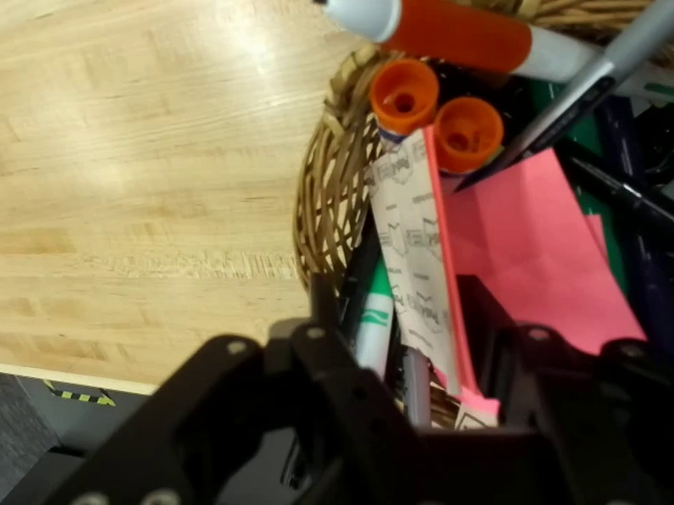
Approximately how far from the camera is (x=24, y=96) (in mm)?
379

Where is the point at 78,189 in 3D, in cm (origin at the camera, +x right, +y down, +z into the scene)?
(-21.4, -5.3, 41.4)

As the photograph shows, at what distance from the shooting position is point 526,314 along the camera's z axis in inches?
6.84

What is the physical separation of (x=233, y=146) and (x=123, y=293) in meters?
0.211

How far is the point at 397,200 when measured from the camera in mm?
182

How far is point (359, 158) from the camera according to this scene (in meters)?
0.209

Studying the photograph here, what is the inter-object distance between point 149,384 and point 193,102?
0.326 meters

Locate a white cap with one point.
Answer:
[364, 15]

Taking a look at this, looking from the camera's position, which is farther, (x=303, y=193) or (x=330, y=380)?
(x=303, y=193)

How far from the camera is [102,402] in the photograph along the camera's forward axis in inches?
110.03

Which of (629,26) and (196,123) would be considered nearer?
(629,26)

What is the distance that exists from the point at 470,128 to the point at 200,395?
0.112 m

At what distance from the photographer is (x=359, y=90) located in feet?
0.535

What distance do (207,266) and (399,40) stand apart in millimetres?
319

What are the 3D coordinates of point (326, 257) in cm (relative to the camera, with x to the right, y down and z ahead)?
(-0.5, 0.2, 22.2)

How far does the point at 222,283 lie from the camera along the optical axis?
0.412m

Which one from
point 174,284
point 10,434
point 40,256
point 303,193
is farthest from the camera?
point 10,434

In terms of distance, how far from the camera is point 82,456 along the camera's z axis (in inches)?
126.86
